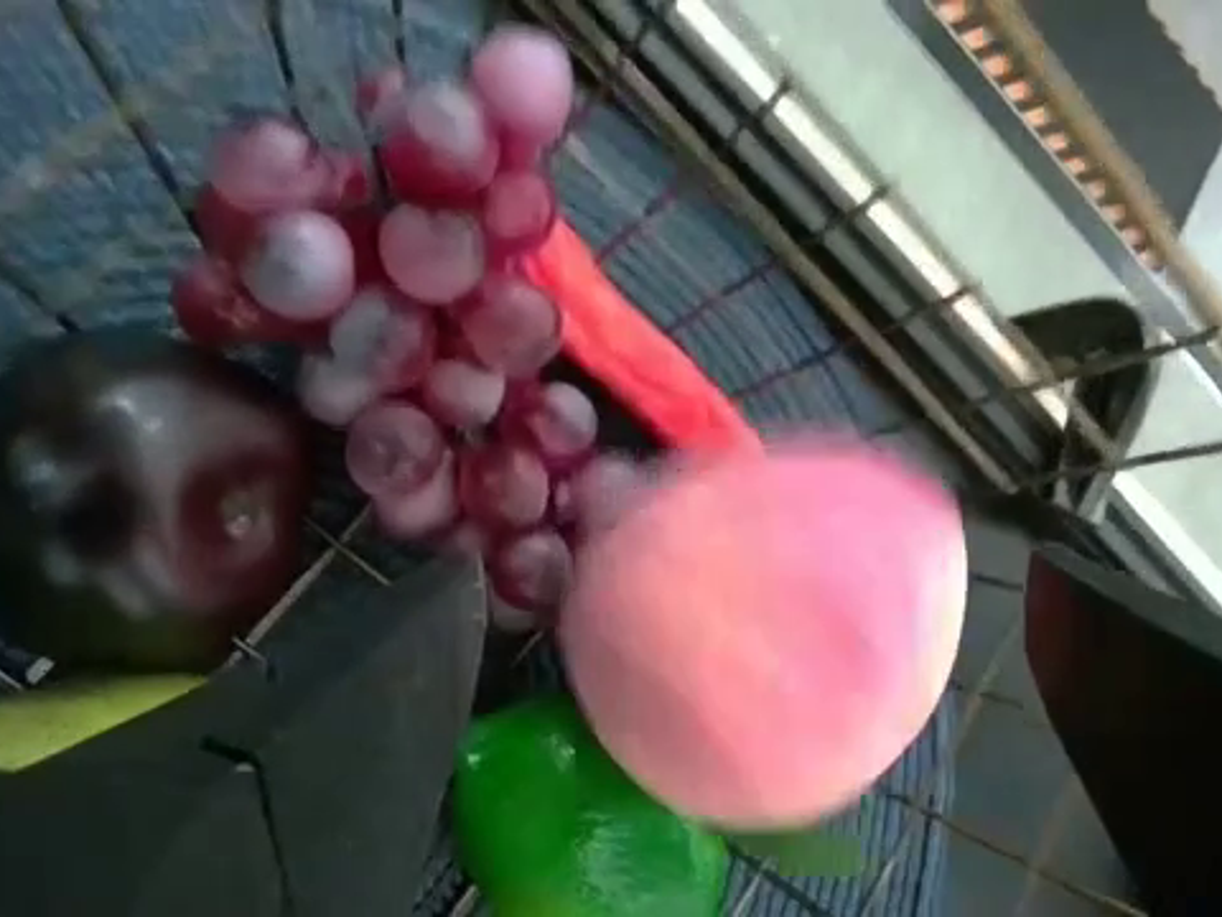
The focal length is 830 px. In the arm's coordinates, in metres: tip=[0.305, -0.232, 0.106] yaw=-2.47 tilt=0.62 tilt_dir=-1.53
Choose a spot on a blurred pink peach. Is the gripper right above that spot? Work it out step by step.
Blurred pink peach: at (759, 632)
Spot straight below the gripper: (661, 583)
Gap right in the image ≈ 0.015 m
Gap up in the image ≈ -0.008 m
Image right, in the arm's axes = (cos(yaw), sin(yaw)) = (cos(-2.47), sin(-2.47)) = (-0.783, -0.622)
Image up, in the arm's axes = (-sin(yaw), cos(yaw)) = (0.622, -0.783)
Move = gap right * image right + gap up * image up = 0.015 * (-0.783, -0.622) + (-0.008) * (0.622, -0.783) = (-0.017, -0.003) m
New position = tip + move = (0.305, -0.232) + (-0.017, -0.003) = (0.288, -0.235) m
Distance to move = sqrt((-0.017)^2 + (-0.003)^2) = 0.017 m
Lined up (within 0.02 m)? 0.017 < 0.02, so yes
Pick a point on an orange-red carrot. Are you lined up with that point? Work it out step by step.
Orange-red carrot: at (635, 357)
Spot straight below the gripper: (661, 583)
Gap right in the image ≈ 0.010 m, after correcting for the viewing angle (in raw pixels, the point is left of the landing spot)
Gap up in the image ≈ 0.052 m
Image right, in the arm's axes = (cos(yaw), sin(yaw)) = (cos(-2.47), sin(-2.47)) = (-0.783, -0.622)
Image up, in the arm's axes = (-sin(yaw), cos(yaw)) = (0.622, -0.783)
Move = gap right * image right + gap up * image up = 0.010 * (-0.783, -0.622) + 0.052 * (0.622, -0.783) = (0.025, -0.047) m
New position = tip + move = (0.305, -0.232) + (0.025, -0.047) = (0.330, -0.279) m
Distance to move = sqrt(0.025^2 + (-0.047)^2) = 0.053 m
Lined up (within 0.02 m)? 0.053 >= 0.02, so no
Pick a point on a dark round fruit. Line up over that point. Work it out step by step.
Dark round fruit: at (113, 510)
Spot straight below the gripper: (661, 583)
Gap right in the image ≈ -0.086 m
Gap up in the image ≈ 0.011 m
Image right, in the arm's axes = (cos(yaw), sin(yaw)) = (cos(-2.47), sin(-2.47)) = (-0.783, -0.622)
Image up, in the arm's axes = (-sin(yaw), cos(yaw)) = (0.622, -0.783)
Move = gap right * image right + gap up * image up = -0.086 * (-0.783, -0.622) + 0.011 * (0.622, -0.783) = (0.074, 0.045) m
New position = tip + move = (0.305, -0.232) + (0.074, 0.045) = (0.379, -0.187) m
Distance to move = sqrt(0.074^2 + 0.045^2) = 0.087 m
Lined up before the move (within 0.02 m)? 0.087 >= 0.02, so no
